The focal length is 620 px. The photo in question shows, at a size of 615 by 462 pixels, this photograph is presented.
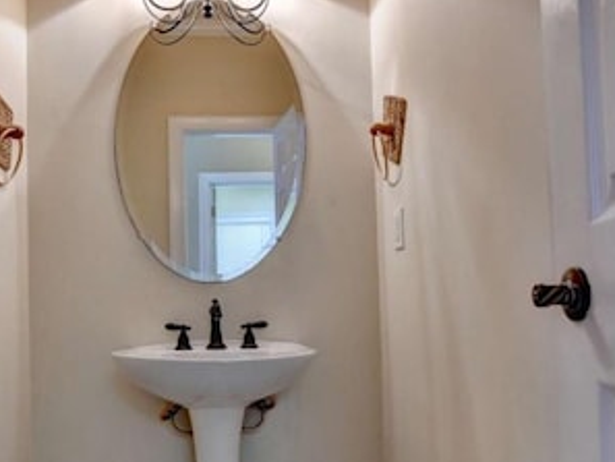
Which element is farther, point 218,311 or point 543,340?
point 218,311

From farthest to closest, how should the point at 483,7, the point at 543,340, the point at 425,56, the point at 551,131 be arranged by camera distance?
the point at 425,56 > the point at 483,7 > the point at 543,340 > the point at 551,131

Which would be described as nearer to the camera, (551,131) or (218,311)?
(551,131)

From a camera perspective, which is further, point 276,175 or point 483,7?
point 276,175

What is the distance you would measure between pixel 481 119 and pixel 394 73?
0.69 m

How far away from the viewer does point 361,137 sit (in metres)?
2.08

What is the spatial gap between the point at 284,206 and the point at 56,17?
0.92 meters

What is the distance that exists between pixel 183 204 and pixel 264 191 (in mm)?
262

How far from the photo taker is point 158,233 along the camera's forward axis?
1962mm

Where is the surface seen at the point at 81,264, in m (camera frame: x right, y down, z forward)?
(-0.71, 0.11, 1.91)

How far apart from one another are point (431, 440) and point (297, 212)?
863 millimetres

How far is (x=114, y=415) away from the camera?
1.85 meters

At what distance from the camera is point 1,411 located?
5.18ft

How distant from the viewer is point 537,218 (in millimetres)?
985

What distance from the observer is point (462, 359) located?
1.28 metres

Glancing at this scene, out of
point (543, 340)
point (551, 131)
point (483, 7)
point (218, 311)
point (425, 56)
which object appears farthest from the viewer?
point (218, 311)

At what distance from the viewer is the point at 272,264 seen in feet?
6.52

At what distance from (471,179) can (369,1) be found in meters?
1.09

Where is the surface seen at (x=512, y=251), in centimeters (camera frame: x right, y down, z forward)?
(35, 4, 107)

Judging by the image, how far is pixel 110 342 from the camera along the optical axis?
188 centimetres

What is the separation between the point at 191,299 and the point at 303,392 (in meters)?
0.46

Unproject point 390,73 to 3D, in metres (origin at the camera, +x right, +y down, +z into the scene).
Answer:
(0.24, -0.45, 1.90)

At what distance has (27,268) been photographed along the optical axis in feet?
6.11
